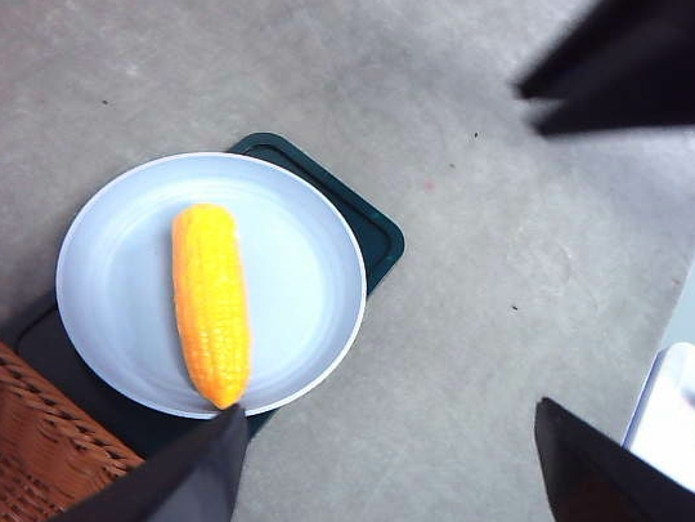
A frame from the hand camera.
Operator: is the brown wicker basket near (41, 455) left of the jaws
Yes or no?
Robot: Yes
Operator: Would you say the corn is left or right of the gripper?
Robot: Left
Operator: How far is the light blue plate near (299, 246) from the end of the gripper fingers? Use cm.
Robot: 35.2 cm
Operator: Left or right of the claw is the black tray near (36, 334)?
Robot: Left
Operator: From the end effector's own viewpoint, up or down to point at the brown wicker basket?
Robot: Down
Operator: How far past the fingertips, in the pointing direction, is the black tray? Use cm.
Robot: 23.8 cm
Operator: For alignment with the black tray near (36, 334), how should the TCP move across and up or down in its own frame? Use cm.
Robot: 23.2 cm left; 9.7 cm down
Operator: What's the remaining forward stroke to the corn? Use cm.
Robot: 26.5 cm
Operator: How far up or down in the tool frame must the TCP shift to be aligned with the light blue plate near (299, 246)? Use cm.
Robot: 6.9 cm down
